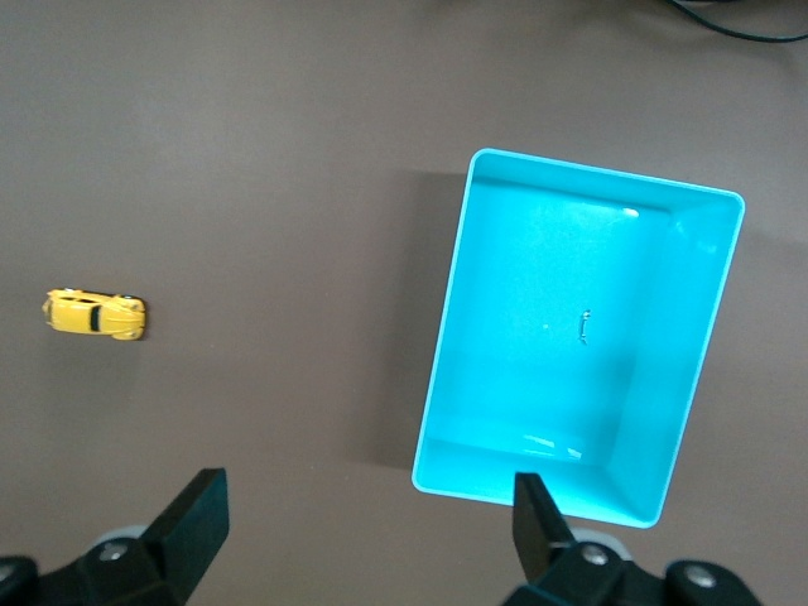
- the yellow beetle car at x=82, y=312 grasp width (mm): 44
- the yellow beetle car at x=82, y=312 depth value (mm): 494
